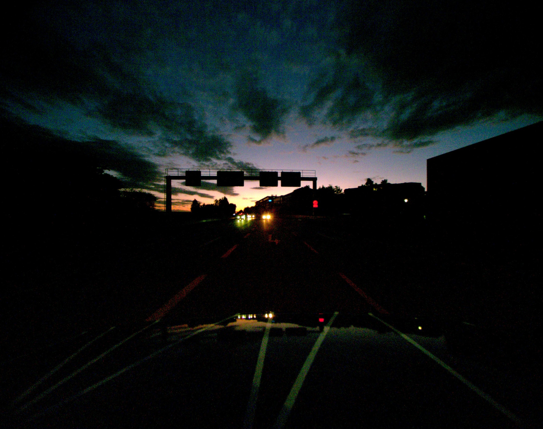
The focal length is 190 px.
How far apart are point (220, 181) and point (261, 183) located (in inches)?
240

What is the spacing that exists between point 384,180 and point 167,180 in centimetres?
4602

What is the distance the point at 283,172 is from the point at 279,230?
41.6 ft

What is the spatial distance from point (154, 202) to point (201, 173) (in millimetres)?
7676

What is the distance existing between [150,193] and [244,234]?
1731 centimetres

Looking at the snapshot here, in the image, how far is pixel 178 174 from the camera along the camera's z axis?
89.2ft

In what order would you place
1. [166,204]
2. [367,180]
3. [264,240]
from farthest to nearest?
[367,180], [166,204], [264,240]

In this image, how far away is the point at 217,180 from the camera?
2833 centimetres

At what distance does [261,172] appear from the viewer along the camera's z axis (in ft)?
91.3

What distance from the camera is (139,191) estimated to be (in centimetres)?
2483

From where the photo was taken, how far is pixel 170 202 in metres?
27.5

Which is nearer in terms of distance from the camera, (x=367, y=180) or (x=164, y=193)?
(x=164, y=193)

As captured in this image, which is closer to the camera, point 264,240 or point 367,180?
point 264,240

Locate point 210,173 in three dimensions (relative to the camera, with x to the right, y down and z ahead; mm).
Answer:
(-8962, -6250, 27586)

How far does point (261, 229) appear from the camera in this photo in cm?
2134

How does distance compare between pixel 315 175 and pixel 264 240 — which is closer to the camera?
pixel 264 240

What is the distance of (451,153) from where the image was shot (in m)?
44.3

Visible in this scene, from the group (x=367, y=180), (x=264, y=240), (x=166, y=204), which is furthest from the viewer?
(x=367, y=180)

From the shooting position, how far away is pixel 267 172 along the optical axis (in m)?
27.9

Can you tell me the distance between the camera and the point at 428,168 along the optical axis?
5010 cm

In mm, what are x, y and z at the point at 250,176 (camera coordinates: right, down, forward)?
(-3229, -5835, 27849)

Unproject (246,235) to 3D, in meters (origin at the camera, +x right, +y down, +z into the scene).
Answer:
(-2.09, 1.53, 15.16)

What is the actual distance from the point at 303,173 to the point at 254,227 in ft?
37.2
